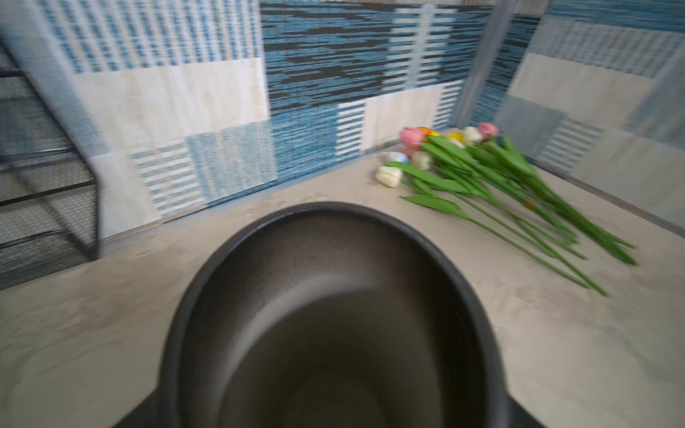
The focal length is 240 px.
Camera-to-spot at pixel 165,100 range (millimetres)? 307 mm
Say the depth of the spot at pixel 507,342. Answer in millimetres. 266 mm
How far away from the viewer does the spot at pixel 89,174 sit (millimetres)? 279 mm
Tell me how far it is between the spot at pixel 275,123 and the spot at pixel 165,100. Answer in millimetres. 155 mm
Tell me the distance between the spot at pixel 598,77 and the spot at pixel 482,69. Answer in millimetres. 219 mm
